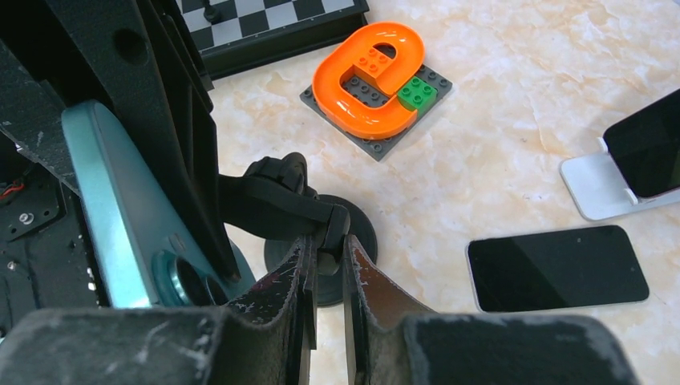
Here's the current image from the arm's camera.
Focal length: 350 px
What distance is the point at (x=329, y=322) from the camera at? 33.2 centimeters
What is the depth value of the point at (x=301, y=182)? 17.0 centimeters
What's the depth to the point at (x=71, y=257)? 38.6 centimeters
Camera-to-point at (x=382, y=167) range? 38.2 centimeters
